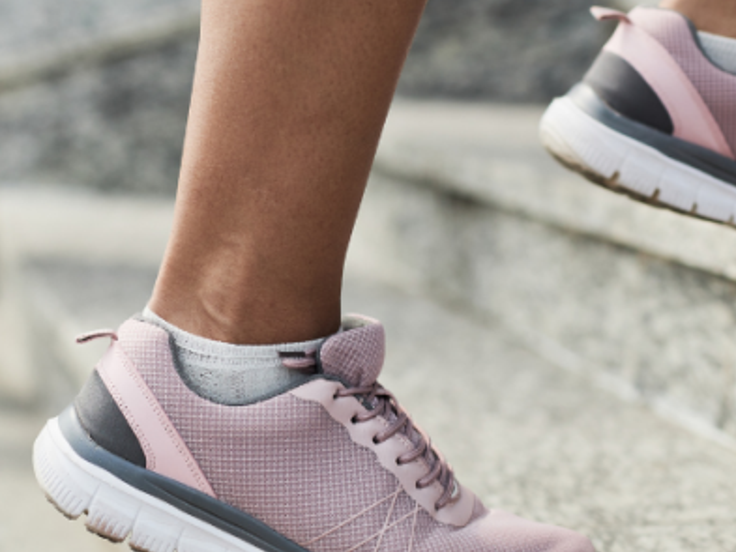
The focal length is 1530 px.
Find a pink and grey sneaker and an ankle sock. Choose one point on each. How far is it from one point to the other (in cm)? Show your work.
Pink and grey sneaker: pixel (304, 493), depth ≈ 70.9 cm
Ankle sock: pixel (233, 367), depth ≈ 70.2 cm
Gap in the image plane ≈ 6.8 cm
Depth gap = 70.9 − 70.2 = 0.7 cm
Total distance = √(gap in the image plane² + depth gap²) = √(6.8² + 0.7²) = 6.8 cm
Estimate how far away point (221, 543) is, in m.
0.709
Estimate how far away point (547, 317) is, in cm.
119.3
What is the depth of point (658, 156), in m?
0.802
